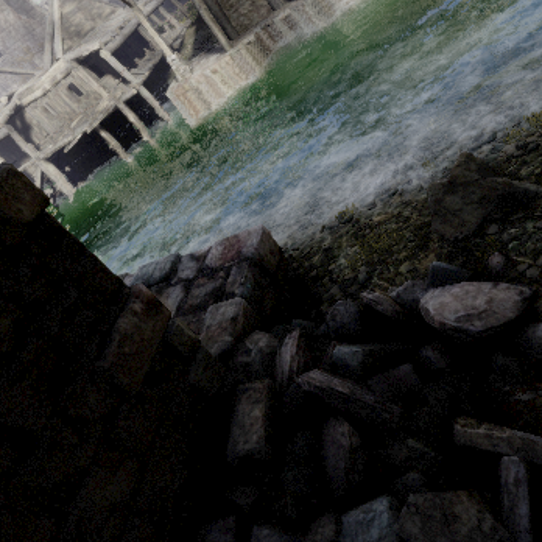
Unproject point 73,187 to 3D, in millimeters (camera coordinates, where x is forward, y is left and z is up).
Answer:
(28715, 11396, 4969)

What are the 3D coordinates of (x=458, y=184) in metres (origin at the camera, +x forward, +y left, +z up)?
(5.91, -2.28, 1.07)

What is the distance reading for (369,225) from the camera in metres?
7.41

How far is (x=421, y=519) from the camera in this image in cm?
291

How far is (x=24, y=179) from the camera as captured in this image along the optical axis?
10.7 ft

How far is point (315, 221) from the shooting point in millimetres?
8767

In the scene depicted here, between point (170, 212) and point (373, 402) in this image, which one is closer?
point (373, 402)

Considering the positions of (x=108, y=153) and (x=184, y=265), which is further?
(x=108, y=153)

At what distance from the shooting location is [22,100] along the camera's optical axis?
28.4m

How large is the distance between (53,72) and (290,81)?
52.3 ft

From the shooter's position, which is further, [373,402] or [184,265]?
[184,265]

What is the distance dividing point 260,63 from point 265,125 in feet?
23.2

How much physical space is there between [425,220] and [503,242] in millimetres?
1475

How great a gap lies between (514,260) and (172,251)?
9.86 meters

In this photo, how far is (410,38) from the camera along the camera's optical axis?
13.8m

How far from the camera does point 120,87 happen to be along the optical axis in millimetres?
25331

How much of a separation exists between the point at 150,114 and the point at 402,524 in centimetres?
2816

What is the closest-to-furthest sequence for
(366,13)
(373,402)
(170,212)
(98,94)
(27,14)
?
(373,402) < (170,212) < (366,13) < (98,94) < (27,14)

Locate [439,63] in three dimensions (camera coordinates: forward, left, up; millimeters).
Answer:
(11350, -4121, 5078)

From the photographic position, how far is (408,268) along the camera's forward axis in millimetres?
5813

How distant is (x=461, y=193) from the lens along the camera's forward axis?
232 inches

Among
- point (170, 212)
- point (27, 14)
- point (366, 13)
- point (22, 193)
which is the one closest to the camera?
point (22, 193)

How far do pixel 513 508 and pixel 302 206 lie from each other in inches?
293
